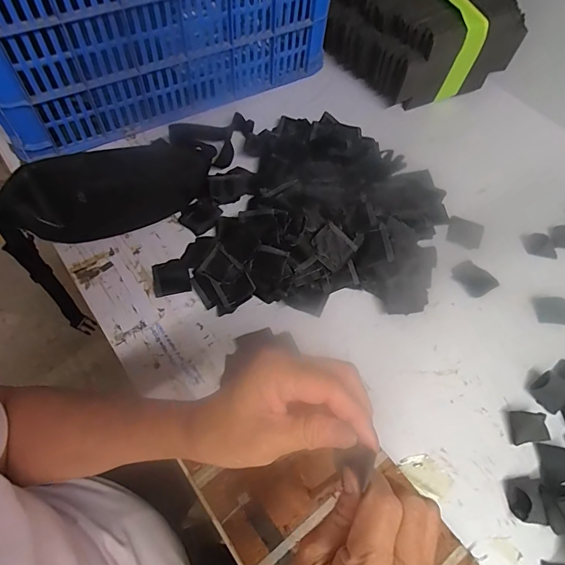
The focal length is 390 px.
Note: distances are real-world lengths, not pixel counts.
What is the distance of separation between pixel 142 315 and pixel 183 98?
42.9cm

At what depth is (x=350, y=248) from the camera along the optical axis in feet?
1.695

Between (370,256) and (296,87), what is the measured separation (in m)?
0.432

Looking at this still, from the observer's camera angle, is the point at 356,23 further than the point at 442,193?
Yes

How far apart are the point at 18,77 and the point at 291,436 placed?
607mm

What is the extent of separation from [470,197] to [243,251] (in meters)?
0.388

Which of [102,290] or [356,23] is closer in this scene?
[102,290]

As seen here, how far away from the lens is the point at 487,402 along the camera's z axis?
471 millimetres

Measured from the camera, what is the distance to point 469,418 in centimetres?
46.0

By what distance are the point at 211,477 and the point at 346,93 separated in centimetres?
70.9

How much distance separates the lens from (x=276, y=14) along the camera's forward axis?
66.6 centimetres

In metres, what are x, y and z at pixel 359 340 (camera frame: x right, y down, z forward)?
(0.099, 0.075, 0.505)

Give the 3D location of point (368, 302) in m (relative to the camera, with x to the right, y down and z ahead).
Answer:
(0.116, 0.028, 0.530)

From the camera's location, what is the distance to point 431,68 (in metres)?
0.675

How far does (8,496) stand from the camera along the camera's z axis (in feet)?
0.798

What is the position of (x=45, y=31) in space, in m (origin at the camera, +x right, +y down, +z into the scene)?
(-0.307, -0.325, 0.513)

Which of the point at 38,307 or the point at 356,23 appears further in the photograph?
the point at 38,307

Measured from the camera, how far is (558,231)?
0.603 metres

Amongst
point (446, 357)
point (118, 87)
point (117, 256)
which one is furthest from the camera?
point (118, 87)

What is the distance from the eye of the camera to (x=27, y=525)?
0.243 metres

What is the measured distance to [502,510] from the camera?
41.3 centimetres

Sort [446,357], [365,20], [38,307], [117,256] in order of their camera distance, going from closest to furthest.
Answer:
1. [446,357]
2. [117,256]
3. [365,20]
4. [38,307]

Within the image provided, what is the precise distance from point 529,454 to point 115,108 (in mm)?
757
